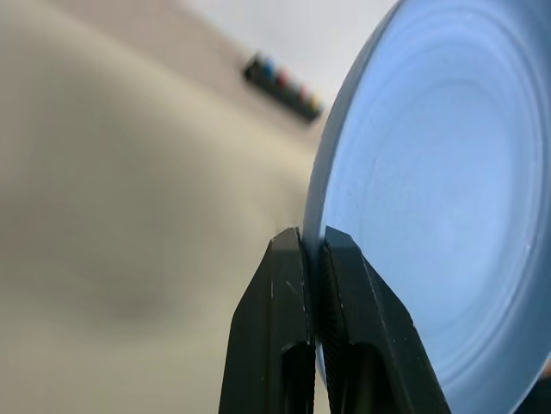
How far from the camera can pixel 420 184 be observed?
0.440ft

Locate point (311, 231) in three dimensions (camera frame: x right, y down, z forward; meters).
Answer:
(0.009, 0.005, 0.081)

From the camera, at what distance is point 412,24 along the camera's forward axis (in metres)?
0.117

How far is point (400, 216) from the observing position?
0.130 metres

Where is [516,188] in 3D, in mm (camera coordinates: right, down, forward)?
(130, -11, 178)

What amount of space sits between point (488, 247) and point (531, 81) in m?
0.086

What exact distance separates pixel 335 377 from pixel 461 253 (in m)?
0.122

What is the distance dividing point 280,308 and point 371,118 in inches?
3.10

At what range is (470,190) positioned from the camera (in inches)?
6.09

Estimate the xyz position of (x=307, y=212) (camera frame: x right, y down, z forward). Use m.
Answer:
(0.008, 0.001, 0.085)

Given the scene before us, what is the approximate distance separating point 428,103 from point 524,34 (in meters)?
0.071

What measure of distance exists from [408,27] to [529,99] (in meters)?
0.098

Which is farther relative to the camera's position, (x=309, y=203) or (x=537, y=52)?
(x=537, y=52)

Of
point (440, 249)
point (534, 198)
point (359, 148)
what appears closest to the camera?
point (359, 148)

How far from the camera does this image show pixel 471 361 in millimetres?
167

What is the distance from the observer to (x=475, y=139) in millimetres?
152

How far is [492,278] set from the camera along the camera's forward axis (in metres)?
0.177

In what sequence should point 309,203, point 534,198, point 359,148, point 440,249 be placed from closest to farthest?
point 309,203, point 359,148, point 440,249, point 534,198

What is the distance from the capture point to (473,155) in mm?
153

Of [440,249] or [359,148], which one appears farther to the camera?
[440,249]

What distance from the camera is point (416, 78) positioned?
0.412ft

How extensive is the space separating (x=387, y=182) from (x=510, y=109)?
93 mm
